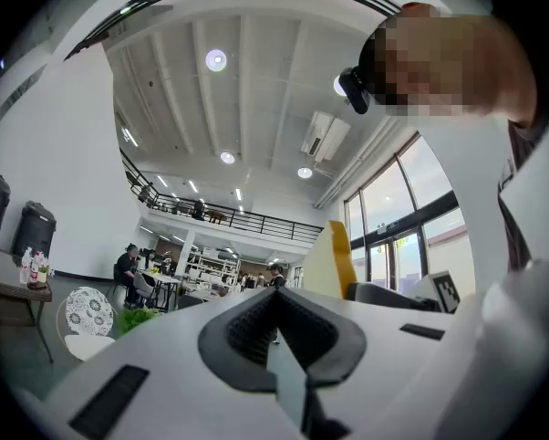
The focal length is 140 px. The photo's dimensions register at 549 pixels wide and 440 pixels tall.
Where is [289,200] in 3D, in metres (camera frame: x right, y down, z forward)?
(0.688, -0.897, 6.203)

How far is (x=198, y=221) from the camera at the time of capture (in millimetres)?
4884

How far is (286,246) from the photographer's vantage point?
16.842 ft

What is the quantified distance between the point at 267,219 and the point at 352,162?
3.774 meters

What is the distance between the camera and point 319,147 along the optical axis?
3.891 metres

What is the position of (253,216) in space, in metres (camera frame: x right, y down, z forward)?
(-0.908, -0.137, 5.765)

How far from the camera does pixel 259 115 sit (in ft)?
13.545

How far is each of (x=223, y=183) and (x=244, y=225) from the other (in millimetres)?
2167

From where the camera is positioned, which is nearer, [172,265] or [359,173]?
[359,173]

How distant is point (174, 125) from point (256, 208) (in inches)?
203.44

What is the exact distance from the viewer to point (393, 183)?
294.1 centimetres

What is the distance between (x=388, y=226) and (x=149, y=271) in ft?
18.100

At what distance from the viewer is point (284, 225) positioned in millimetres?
5780

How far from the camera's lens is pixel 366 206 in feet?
12.914

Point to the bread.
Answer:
(333,261)

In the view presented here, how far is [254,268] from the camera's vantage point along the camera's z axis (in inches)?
306.90

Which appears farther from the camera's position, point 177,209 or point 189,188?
point 189,188

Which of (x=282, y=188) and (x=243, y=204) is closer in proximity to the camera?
(x=282, y=188)
